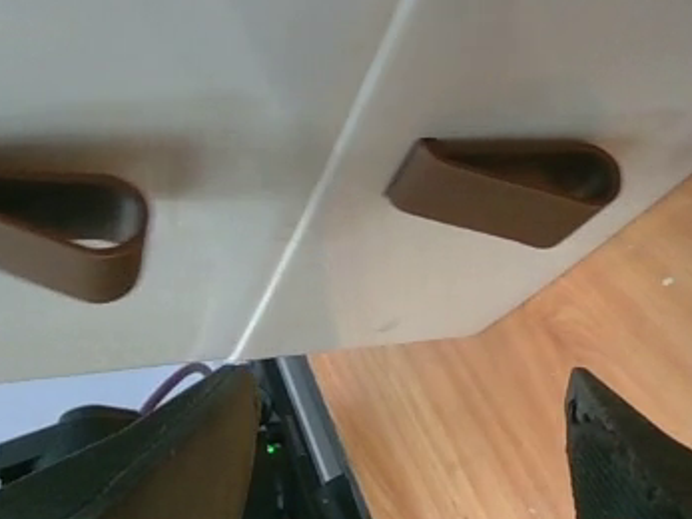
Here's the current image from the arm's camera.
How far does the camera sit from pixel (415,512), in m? 0.329 m.
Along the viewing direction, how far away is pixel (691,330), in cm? 16.8 cm.
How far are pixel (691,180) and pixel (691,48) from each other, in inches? 2.0 in.
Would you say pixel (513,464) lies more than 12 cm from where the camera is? Yes.
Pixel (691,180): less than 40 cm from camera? Yes.
